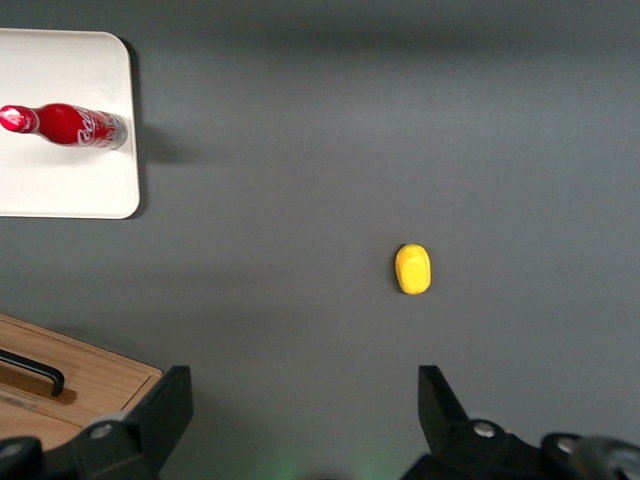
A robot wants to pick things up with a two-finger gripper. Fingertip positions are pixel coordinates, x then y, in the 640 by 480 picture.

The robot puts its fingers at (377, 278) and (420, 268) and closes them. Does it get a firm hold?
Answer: No

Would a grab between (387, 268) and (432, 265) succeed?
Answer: Yes

